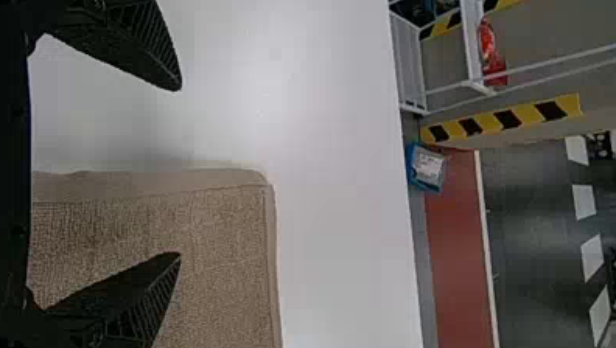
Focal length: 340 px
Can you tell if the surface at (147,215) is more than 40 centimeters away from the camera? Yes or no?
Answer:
no
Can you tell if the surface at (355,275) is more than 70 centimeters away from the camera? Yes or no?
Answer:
no
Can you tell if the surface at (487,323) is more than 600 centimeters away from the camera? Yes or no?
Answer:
no
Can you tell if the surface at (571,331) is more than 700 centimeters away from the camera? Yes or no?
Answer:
no
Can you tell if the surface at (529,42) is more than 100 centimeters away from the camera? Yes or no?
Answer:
yes
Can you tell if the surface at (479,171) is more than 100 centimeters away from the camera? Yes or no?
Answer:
yes
